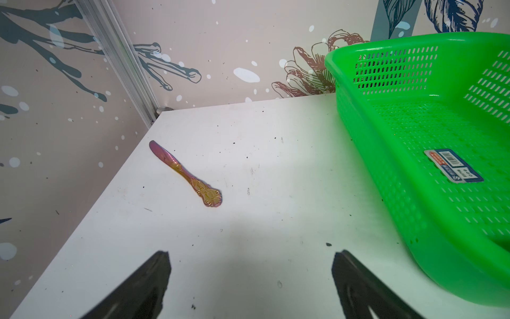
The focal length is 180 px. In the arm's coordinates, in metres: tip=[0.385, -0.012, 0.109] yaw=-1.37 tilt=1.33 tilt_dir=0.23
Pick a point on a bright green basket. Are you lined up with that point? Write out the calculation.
Bright green basket: pixel (422, 90)
Spot straight below the gripper: (265, 306)
Offset right in the image ≈ 0.319 m
Offset up in the image ≈ 0.292 m
Image right, in the arm's axes = (cos(yaw), sin(yaw)) = (cos(-1.37), sin(-1.37)) = (0.199, -0.980)
Image up, in the arm's axes = (-sin(yaw), cos(yaw)) = (0.980, 0.199)
Move = offset right × image right + offset up × image up = 0.319 × (0.199, -0.980) + 0.292 × (0.980, 0.199) = (0.350, -0.255) m
Goal = tip + move = (0.385, -0.012) + (0.350, -0.255) = (0.735, -0.267) m
Distance to move = √(0.350² + (-0.255)²) = 0.433 m
Lined up (within 0.02 m)? 0.433 ≥ 0.02, so no
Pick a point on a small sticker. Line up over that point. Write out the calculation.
Small sticker: pixel (449, 162)
Spot straight below the gripper: (265, 306)
Offset right in the image ≈ 0.249 m
Offset up in the image ≈ 0.132 m
Image right, in the arm's axes = (cos(yaw), sin(yaw)) = (cos(-1.37), sin(-1.37)) = (0.199, -0.980)
Image up, in the arm's axes = (-sin(yaw), cos(yaw)) = (0.980, 0.199)
Move = offset right × image right + offset up × image up = 0.249 × (0.199, -0.980) + 0.132 × (0.980, 0.199) = (0.179, -0.218) m
Goal = tip + move = (0.385, -0.012) + (0.179, -0.218) = (0.564, -0.230) m
Distance to move = √(0.179² + (-0.218)²) = 0.282 m
Lined up already (within 0.02 m)? 0.282 ≥ 0.02, so no
